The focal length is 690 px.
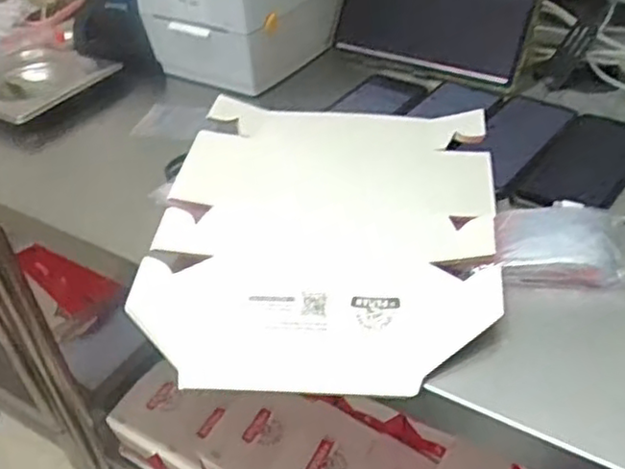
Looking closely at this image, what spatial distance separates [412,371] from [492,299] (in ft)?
0.26

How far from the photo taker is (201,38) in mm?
794

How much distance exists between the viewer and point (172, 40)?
819mm

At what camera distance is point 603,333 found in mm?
502

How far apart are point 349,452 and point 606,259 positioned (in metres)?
0.56

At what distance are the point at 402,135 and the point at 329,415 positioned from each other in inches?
18.95

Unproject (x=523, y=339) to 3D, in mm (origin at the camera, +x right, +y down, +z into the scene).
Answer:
(161, 80, 524)

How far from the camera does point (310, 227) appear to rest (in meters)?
0.60

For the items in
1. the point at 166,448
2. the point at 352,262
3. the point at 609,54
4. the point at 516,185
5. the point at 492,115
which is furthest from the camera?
the point at 166,448

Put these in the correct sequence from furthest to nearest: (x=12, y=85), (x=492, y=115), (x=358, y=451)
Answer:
(x=358, y=451) → (x=12, y=85) → (x=492, y=115)

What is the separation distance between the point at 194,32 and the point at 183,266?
1.114 ft

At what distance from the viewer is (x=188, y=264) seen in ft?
1.86

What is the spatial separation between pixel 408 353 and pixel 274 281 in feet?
0.41

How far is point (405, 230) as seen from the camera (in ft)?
1.90

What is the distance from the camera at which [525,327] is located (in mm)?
526

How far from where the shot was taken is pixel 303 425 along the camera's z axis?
101.6 centimetres

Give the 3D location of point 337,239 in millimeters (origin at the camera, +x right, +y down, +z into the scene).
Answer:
(21, 4, 584)

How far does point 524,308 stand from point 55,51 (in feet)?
2.28

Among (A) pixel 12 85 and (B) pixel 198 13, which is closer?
(B) pixel 198 13

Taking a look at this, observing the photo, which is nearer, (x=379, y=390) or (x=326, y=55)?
(x=379, y=390)

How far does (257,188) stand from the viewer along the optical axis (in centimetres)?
63.4

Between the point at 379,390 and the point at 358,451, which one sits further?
the point at 358,451

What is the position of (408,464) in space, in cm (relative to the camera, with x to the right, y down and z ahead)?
(13.0, 31.1, 93.4)
